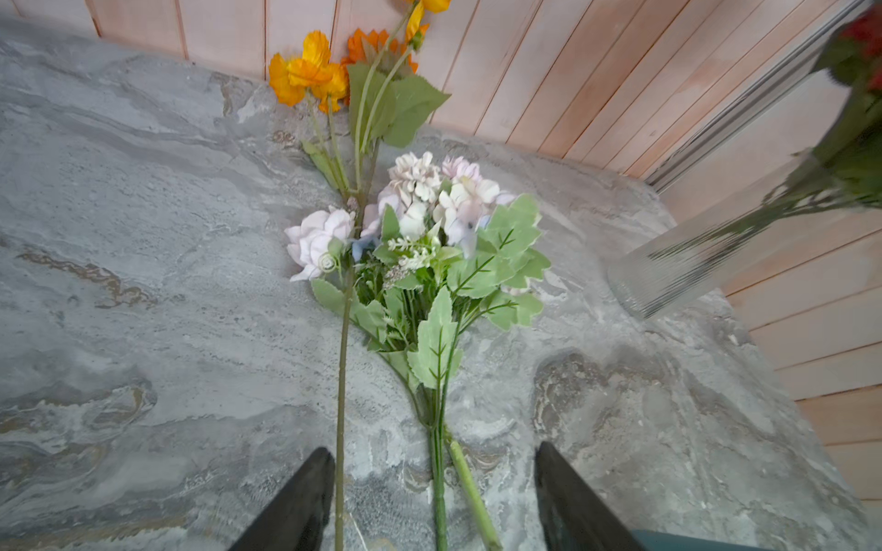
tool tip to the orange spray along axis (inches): 10.6
